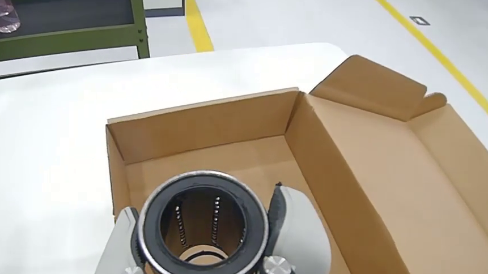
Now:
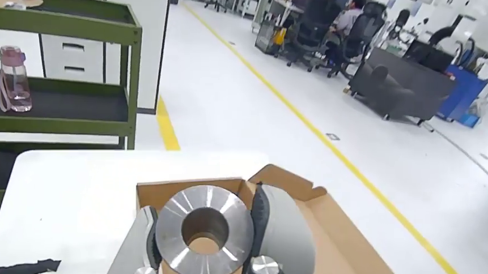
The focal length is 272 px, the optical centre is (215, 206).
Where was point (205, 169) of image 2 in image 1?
[237, 80]
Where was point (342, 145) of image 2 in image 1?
[432, 32]
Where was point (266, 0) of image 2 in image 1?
out of view
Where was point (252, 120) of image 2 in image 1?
[307, 8]
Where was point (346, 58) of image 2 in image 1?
out of view
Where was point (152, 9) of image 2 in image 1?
out of view
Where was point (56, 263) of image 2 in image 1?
out of view
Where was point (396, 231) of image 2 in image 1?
out of view
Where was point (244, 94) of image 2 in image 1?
out of view
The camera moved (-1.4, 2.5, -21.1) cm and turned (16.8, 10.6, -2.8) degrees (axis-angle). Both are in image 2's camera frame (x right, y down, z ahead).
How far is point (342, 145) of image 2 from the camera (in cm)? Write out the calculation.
Same point in image 1: (432, 32)
Lens distortion: too large to triangulate
Estimated depth ~ 214.9 cm
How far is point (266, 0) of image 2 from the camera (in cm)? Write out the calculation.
Same point in image 1: out of view, so can't triangulate
Estimated depth ~ 393.5 cm
